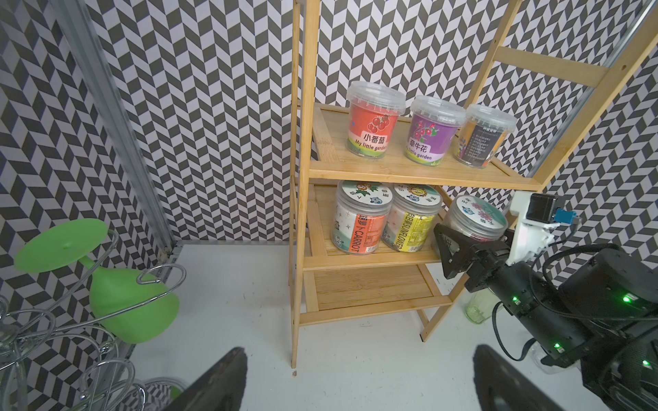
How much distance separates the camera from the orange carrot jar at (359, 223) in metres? 0.320 m
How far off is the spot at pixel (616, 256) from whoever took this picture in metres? 0.217 m
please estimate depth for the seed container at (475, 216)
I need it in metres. 0.342 m
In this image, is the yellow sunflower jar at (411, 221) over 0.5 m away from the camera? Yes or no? No
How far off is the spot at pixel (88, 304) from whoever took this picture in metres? 0.447 m
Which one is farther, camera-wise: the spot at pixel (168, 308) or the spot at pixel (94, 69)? The spot at pixel (94, 69)
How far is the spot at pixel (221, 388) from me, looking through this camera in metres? 0.076 m
